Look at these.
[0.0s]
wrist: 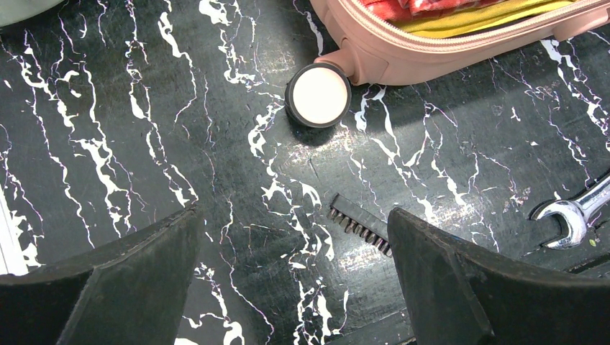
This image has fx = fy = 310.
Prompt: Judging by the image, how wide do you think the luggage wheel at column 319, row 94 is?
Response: 5.6 centimetres

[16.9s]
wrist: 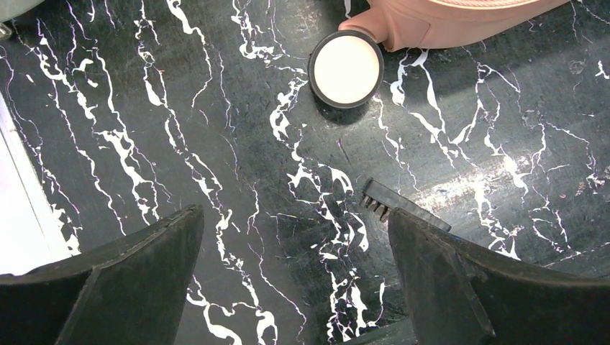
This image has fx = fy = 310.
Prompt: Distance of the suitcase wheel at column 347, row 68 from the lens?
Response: 22.0 centimetres

